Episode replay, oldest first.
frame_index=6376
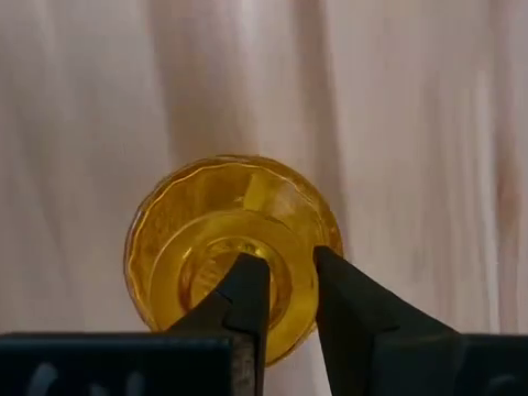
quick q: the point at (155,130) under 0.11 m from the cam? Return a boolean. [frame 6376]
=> False
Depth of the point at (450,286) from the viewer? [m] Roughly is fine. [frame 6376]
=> 0.21 m
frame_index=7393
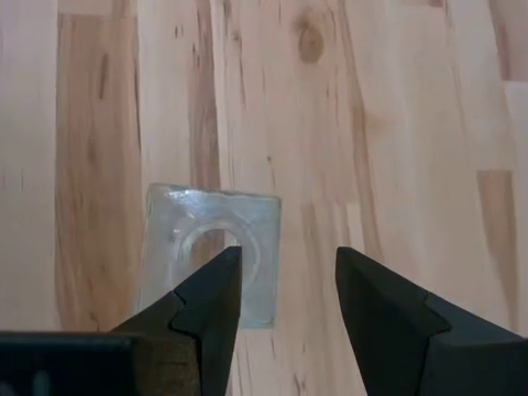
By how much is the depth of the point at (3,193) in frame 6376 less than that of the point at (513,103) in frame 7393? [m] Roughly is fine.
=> 0.10 m
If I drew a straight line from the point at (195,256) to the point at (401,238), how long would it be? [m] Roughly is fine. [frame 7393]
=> 0.13 m
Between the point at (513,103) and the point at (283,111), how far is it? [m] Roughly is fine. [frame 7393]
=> 0.19 m
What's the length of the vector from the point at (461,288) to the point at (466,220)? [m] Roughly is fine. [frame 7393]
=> 0.05 m
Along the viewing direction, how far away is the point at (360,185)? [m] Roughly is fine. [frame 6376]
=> 0.20 m
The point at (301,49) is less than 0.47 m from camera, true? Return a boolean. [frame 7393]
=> True
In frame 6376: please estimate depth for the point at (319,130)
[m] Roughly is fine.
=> 0.19 m
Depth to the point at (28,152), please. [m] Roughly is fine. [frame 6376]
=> 0.17 m
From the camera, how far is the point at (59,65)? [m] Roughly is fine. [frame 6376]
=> 0.17 m
